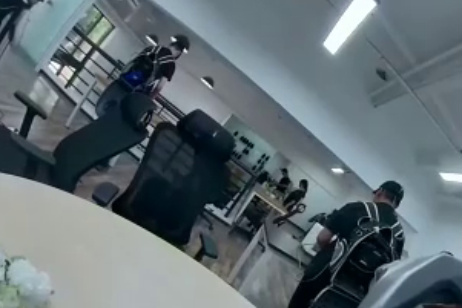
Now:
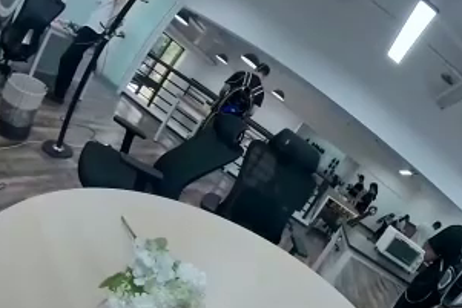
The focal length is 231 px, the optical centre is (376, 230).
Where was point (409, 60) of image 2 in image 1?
[344, 52]
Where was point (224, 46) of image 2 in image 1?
[156, 26]
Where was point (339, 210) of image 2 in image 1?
[266, 208]
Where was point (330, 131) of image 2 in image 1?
[261, 124]
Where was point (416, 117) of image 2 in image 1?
[349, 113]
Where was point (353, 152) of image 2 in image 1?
[285, 148]
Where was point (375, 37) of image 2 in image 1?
[312, 26]
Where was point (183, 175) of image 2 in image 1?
[80, 162]
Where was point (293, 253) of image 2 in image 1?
[200, 254]
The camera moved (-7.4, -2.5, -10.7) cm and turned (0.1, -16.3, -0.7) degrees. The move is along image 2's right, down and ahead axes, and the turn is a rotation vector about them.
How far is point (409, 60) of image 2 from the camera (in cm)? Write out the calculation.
Same point in image 1: (344, 52)
Lens distortion: too large to triangulate
Depth by eye ≈ 341.8 cm
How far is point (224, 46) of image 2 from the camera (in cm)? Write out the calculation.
Same point in image 1: (156, 26)
Lens distortion: too large to triangulate
Depth by eye ≈ 330.8 cm
